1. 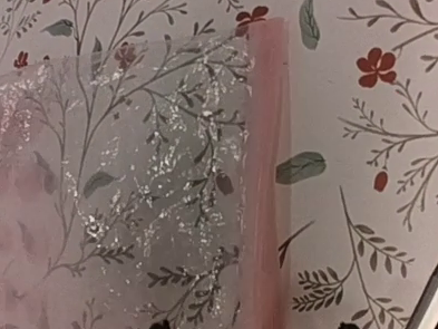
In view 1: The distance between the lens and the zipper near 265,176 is 17 centimeters.
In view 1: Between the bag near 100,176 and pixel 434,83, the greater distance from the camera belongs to the bag near 100,176.
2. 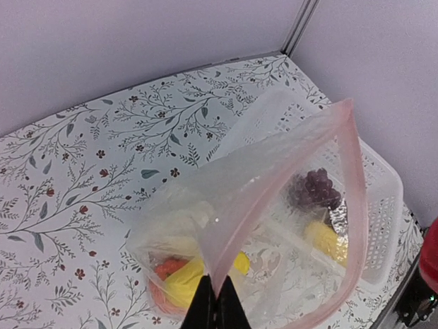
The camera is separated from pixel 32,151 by 37 centimeters.
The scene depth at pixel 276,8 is 54 centimeters.
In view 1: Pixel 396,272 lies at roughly 14 centimeters from the camera.
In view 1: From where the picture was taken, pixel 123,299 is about 19 centimeters away.
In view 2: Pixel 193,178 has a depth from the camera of 41 centimeters.
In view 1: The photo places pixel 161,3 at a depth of 19 centimeters.
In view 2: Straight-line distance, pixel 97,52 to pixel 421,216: 93 centimeters.
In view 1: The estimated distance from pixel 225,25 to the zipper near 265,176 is 8 centimeters.
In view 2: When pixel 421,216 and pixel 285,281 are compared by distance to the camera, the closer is pixel 285,281.
